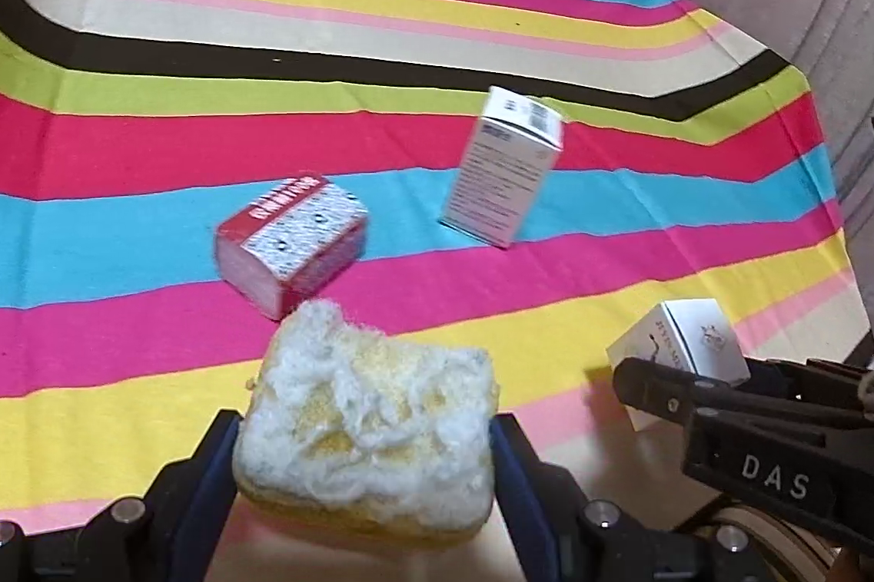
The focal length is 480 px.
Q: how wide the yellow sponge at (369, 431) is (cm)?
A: 5.9 centimetres
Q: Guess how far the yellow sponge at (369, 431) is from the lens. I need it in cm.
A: 10.3 centimetres
